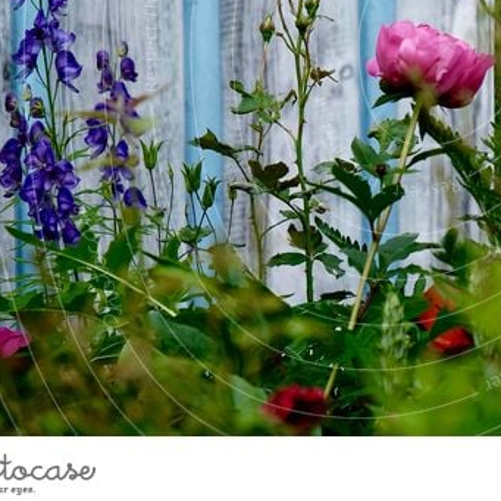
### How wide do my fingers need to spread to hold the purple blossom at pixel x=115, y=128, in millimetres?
48 millimetres.

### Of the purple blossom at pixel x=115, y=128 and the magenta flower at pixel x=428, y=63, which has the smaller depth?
The magenta flower.

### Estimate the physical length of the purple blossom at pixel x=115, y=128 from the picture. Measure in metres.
0.138 metres.

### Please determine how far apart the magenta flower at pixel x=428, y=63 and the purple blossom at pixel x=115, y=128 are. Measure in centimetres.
52.9 centimetres.

